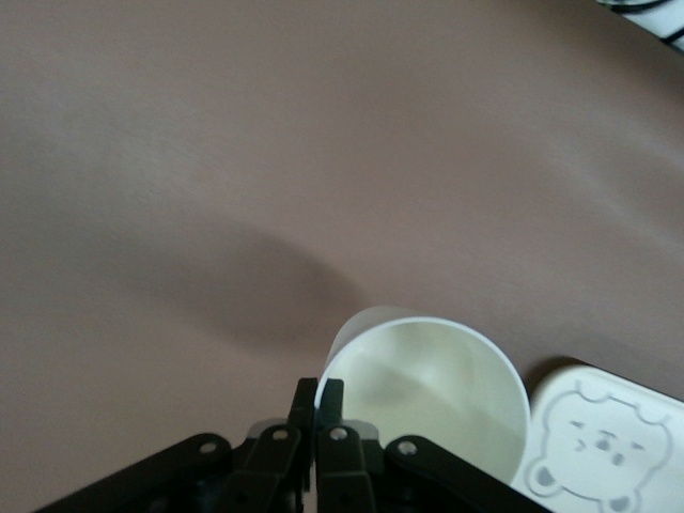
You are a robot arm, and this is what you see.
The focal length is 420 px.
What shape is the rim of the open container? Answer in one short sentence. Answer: The rim is round.
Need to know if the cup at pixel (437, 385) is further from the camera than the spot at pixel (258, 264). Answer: no
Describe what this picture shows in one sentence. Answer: A black gripper is at the rim of a white cup on a brownish surface, next to a white object with a cartoon bear on it.
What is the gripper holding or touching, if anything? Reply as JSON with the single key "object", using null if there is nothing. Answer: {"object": "white cup"}
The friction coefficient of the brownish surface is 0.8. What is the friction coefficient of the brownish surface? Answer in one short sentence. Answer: Its friction coefficient is 0.8.
